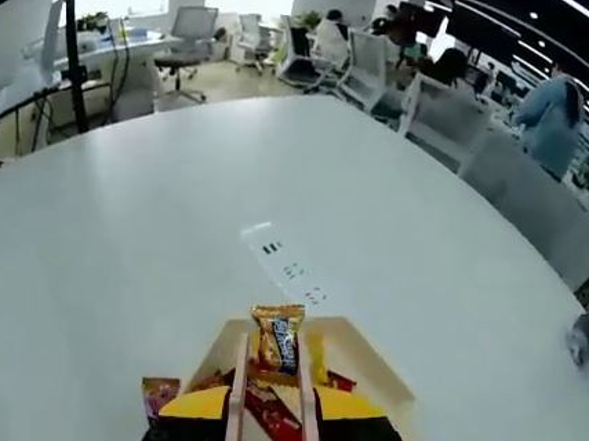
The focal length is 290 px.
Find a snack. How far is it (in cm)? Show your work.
Position in the image: (273, 361)
Opposite edges: (255, 342), (298, 344)
Size in the image = sqrt((298 - 255)^2 + (344 - 342)^2) = 43 px
Physical size ≈ 2.0 cm
Depth = focal length * physical size / size in the image = 290 * 2.0 / 43 = 13.5 cm
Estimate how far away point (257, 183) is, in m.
0.45
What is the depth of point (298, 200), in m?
0.44
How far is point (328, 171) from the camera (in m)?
0.52
